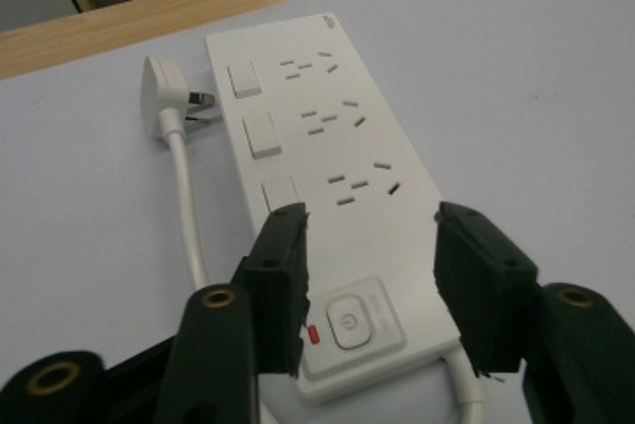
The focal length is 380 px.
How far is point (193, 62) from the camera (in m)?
0.261
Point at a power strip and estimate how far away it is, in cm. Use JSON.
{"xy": [325, 152], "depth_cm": 18.7}
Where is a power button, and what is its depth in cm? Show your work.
Position in the image: (346, 311)
Edges: (341, 298), (357, 346)
Size in pixels = √((357 - 341)² + (346 - 298)²) = 51 px
Actual size ≈ 1.8 cm
Distance = focal length · actual size / size in pixels = 380 · 1.8 / 51 = 13.4 cm
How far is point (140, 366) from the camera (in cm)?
6.6
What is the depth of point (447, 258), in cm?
9.4
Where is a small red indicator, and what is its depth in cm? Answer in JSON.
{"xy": [311, 327], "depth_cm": 14.0}
